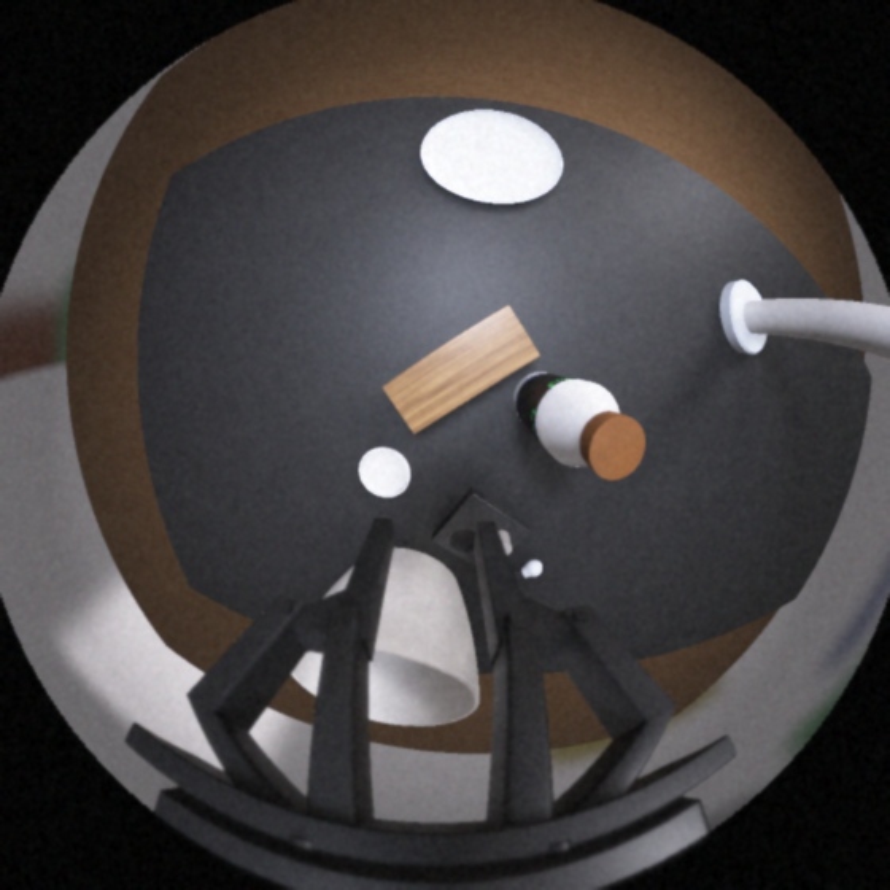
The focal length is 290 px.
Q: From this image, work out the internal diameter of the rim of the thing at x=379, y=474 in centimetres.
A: 4.7
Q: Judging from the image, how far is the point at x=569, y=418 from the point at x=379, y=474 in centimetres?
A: 19.7
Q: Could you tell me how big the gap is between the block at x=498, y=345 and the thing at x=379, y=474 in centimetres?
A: 3.1
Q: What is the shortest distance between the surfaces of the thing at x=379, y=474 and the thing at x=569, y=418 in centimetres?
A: 11.0
